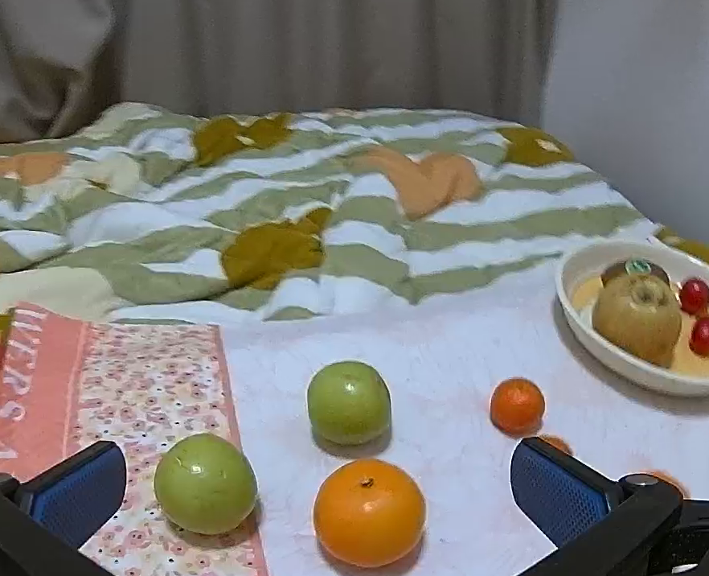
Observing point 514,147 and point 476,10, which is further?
point 476,10

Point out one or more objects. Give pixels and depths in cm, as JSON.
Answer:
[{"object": "cloth", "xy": [448, 360], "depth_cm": 43.8}, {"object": "striped floral duvet", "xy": [158, 215], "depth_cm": 90.8}]

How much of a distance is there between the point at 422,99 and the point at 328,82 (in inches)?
11.24

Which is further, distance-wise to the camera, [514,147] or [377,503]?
[514,147]

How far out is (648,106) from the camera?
1155 millimetres

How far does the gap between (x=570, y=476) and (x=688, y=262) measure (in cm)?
49.3

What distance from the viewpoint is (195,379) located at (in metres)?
0.41

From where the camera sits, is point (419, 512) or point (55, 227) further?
point (55, 227)

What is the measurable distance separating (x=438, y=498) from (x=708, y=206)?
39.72 inches

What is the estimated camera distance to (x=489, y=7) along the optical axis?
1.48 m

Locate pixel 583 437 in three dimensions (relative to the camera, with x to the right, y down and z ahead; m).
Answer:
(0.156, 0.100, 0.379)

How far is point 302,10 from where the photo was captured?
4.498ft

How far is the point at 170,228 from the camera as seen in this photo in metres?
0.90

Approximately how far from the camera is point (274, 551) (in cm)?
30.2

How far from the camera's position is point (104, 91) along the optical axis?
130.7 centimetres

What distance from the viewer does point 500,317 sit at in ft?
1.58

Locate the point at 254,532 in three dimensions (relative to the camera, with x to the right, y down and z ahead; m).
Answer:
(-0.055, 0.136, 0.312)

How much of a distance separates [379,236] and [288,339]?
435 mm
